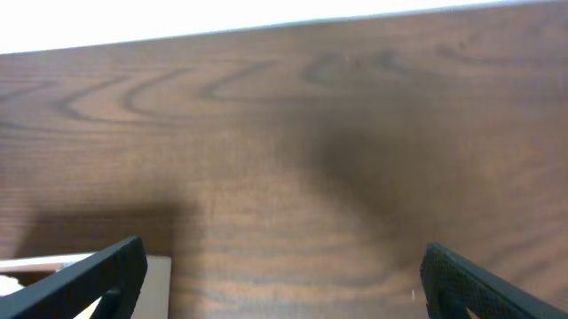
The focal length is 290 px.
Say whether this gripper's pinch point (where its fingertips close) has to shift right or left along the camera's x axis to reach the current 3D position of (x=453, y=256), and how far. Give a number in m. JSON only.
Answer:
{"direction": "right", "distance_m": 0.049}

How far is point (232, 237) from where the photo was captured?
29.7cm

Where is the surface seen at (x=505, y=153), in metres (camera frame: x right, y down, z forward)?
(0.236, -0.005, 0.301)

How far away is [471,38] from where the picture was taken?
1.177 ft

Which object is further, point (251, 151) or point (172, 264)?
point (251, 151)

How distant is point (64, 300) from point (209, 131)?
0.959ft

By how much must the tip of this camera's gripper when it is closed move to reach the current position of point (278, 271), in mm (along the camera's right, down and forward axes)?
(-3, 76, 185)

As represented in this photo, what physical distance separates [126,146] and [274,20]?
9.76 inches

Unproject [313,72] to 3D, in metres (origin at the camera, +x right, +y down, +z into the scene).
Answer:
(0.041, -0.109, 0.363)

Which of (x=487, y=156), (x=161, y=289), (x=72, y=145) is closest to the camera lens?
(x=161, y=289)

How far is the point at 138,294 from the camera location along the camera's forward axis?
3.68 inches

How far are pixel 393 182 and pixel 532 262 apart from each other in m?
0.138

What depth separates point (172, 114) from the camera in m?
0.360

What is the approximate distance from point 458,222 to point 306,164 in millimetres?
161

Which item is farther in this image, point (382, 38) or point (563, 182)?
point (382, 38)

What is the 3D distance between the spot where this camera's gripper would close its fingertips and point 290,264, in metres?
0.199

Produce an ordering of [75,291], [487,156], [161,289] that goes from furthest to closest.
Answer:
1. [487,156]
2. [161,289]
3. [75,291]

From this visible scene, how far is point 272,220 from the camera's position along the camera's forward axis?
299 millimetres

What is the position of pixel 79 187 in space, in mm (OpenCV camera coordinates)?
(-237, 34, 335)

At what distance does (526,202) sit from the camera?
0.280 meters

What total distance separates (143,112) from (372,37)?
1.020 feet

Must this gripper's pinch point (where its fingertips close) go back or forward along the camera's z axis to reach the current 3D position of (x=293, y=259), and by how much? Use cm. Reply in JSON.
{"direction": "forward", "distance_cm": 18.8}

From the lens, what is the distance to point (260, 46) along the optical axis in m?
0.386

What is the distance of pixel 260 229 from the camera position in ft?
0.974

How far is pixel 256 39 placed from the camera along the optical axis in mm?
391

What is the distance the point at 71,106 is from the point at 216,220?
0.262 m

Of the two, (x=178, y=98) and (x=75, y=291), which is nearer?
(x=75, y=291)
